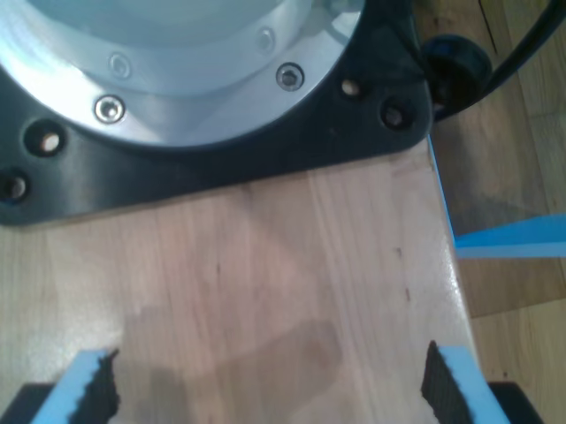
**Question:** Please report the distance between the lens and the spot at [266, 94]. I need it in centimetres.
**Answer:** I'd estimate 14.9 cm.

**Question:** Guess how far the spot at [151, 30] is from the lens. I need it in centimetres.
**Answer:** It's roughly 9.4 cm from the lens.

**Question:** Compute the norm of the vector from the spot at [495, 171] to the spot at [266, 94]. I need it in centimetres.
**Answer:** roughly 105.0 cm

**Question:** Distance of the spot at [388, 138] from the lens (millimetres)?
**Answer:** About 175 mm from the camera.

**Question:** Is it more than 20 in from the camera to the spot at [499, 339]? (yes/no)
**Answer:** Yes

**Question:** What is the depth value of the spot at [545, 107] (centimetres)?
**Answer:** Its depth is about 111.8 cm.

